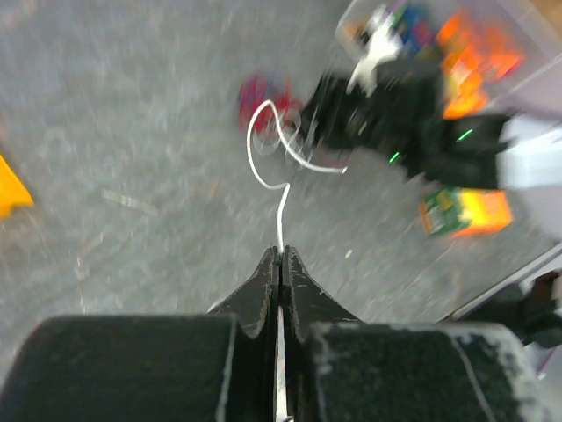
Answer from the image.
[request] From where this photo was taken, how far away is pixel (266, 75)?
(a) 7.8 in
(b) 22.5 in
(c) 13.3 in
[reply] (b) 22.5 in
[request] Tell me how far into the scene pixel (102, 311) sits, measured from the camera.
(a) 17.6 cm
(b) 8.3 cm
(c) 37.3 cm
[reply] (c) 37.3 cm
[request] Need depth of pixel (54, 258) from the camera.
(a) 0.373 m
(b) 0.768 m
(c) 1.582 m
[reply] (a) 0.373 m
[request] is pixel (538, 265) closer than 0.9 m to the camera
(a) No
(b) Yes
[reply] (b) Yes
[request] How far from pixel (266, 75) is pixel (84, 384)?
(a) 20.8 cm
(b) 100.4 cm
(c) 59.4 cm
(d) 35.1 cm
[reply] (c) 59.4 cm
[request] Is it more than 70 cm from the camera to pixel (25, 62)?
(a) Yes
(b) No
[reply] (b) No
